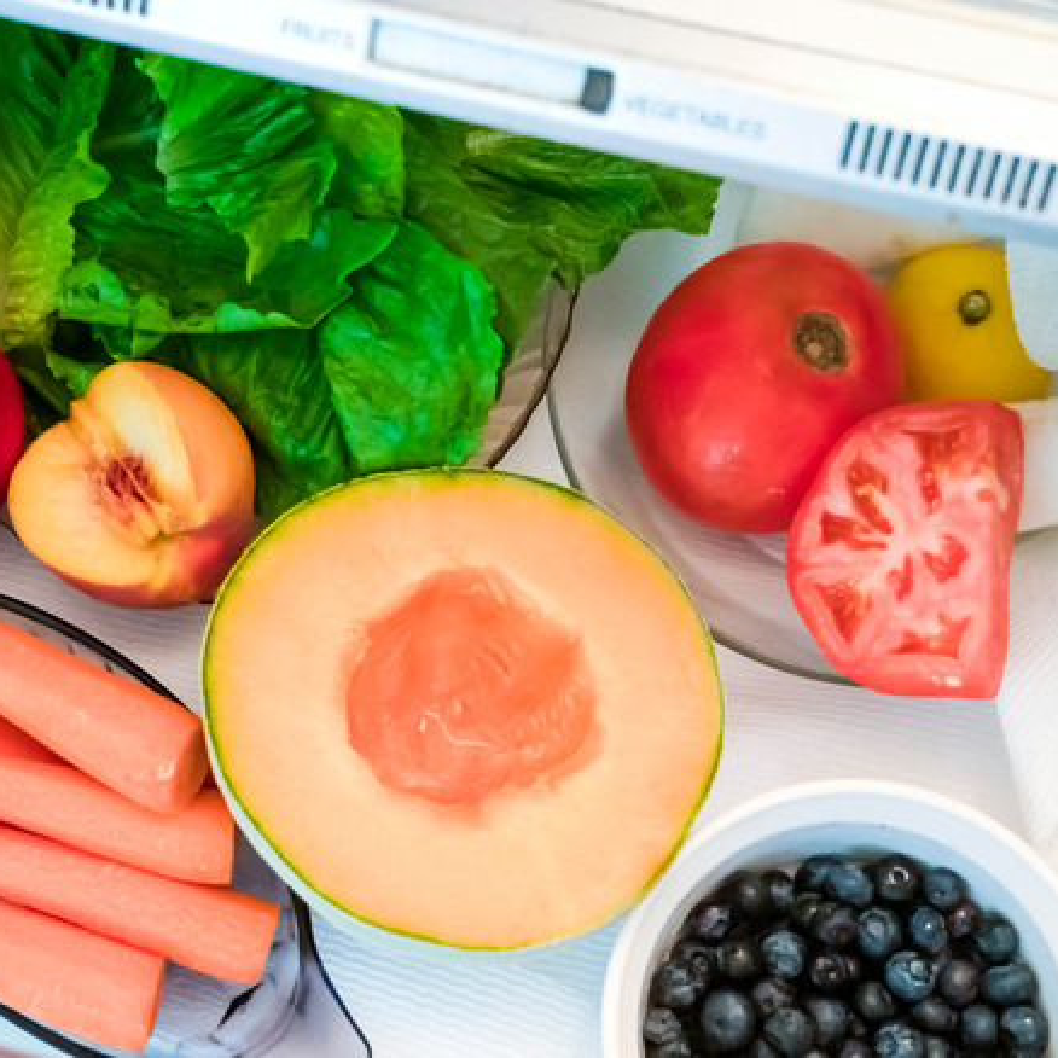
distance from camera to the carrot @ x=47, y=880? 21.0 inches.
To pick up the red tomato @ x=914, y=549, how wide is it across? 2.5 inches.
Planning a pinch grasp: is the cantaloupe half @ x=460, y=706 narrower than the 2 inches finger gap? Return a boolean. False
